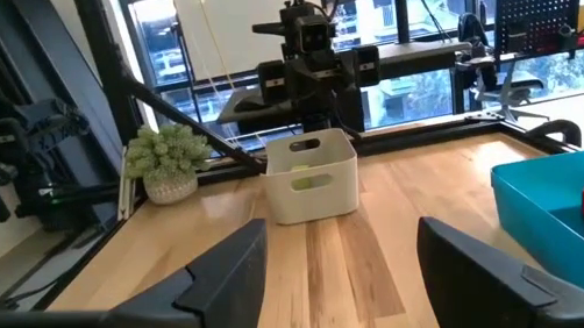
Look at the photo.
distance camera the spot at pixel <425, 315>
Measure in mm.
~327mm
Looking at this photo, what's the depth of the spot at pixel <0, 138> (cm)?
~59.2cm
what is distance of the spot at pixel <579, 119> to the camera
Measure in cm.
~316.6cm
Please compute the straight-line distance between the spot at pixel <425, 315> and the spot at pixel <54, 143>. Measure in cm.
~79.7cm
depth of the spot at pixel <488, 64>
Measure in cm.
~227.6cm
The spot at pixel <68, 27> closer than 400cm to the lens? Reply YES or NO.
YES
